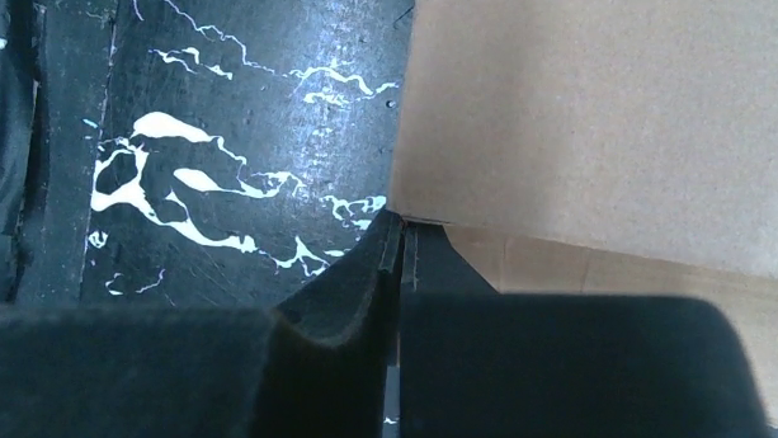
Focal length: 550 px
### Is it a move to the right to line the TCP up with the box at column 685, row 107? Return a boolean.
true

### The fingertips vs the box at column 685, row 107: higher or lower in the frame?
lower

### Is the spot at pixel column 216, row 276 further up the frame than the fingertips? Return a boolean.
false

